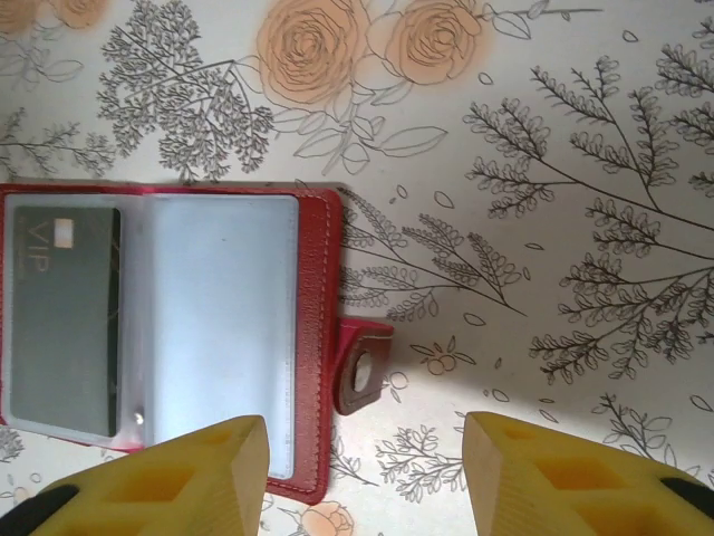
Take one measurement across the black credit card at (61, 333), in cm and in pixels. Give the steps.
True span ≈ 8.5 cm
Endpoints: (60, 426), (63, 208)
Span in pixels = sqrt((63 - 60)^2 + (426 - 208)^2) = 218 px
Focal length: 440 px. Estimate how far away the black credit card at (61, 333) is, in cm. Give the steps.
Distance = focal length * true span / span in pixels = 440 * 8.5 / 218 = 17.2 cm
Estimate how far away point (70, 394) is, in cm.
16.7
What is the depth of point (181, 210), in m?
0.160
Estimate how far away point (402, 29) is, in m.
0.134
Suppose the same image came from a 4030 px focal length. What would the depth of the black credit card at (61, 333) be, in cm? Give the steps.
Distance = focal length * true span / span in pixels = 4030 * 8.5 / 218 = 157.1 cm
